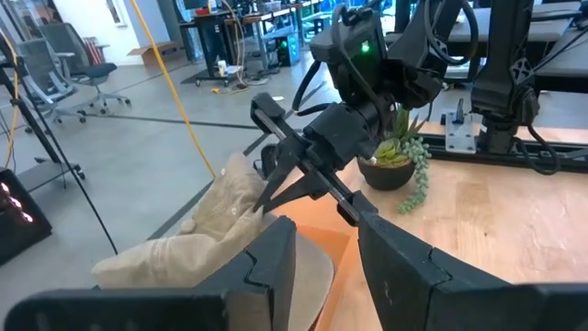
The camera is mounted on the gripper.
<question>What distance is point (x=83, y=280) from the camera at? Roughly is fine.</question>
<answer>157 cm</answer>
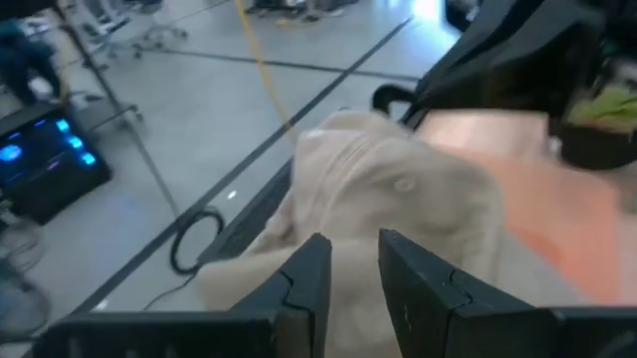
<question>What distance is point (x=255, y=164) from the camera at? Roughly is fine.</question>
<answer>189 cm</answer>
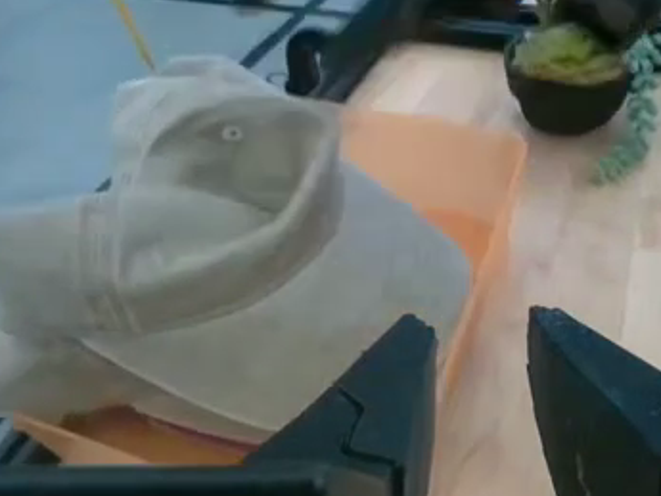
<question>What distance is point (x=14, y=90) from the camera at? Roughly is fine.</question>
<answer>251 cm</answer>
